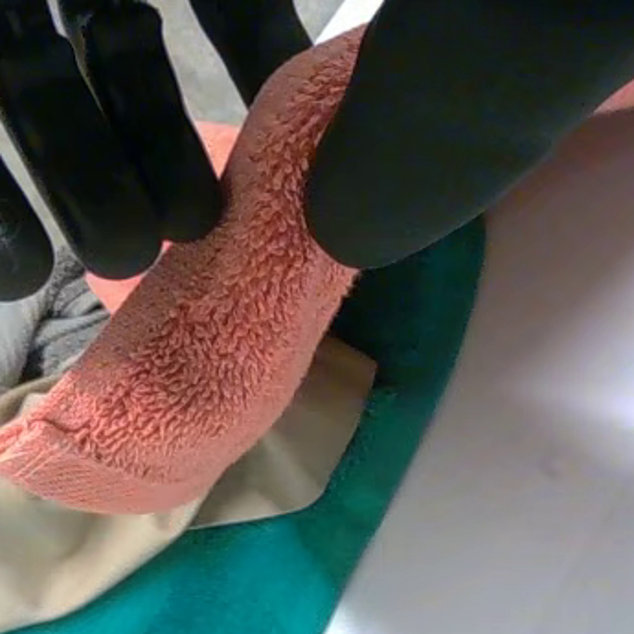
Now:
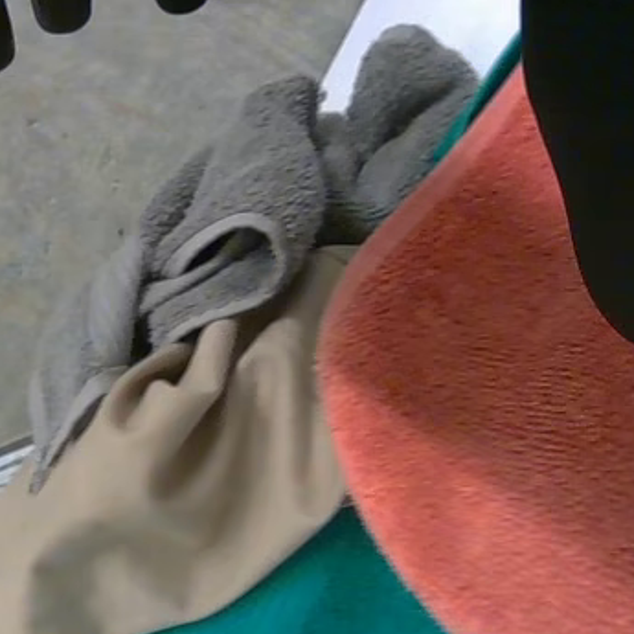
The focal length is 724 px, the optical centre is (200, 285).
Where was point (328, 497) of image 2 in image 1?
[179, 516]
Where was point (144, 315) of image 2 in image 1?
[39, 346]
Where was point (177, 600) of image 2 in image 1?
[32, 600]
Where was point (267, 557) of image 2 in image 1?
[121, 566]
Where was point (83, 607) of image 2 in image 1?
out of view
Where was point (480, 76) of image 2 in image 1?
hidden
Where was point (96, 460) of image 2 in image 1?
out of view
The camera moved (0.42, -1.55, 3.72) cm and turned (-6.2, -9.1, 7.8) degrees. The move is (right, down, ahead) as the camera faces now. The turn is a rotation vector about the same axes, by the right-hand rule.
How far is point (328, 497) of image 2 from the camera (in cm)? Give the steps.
Match in image 1: (179, 516)
Lens distortion: small
Without the rotation = (179, 516) rotated by (6.2, 9.1, -7.8) degrees = (319, 427)
Parallax in y = 427 − 497 = -70 px
Pixels from centre = 427 − 285 = 142 px
Depth = (focal length × move down − pixels from centre × move ahead) ÷ parallax = (724 × (-1.55) − 142 × 3.72) ÷ (-70) = (-1122.2 − 528.24) ÷ (-70) = -1650.44 ÷ (-70) = 23.6 cm
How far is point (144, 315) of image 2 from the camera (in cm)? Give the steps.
Match in image 1: (39, 346)
Lens distortion: small
Without the rotation = (39, 346) rotated by (6.2, 9.1, -7.8) degrees = (161, 280)
Parallax in y = 280 − 315 = -35 px
Pixels from centre = 280 − 285 = -5 px
Depth = (focal length × move down − pixels from centre × move ahead) ÷ parallax = (724 × (-1.55) − (-5) × 3.72) ÷ (-35) = (-1122.2 − (-18.6)) ÷ (-35) = -1103.6 ÷ (-35) = 31.5 cm
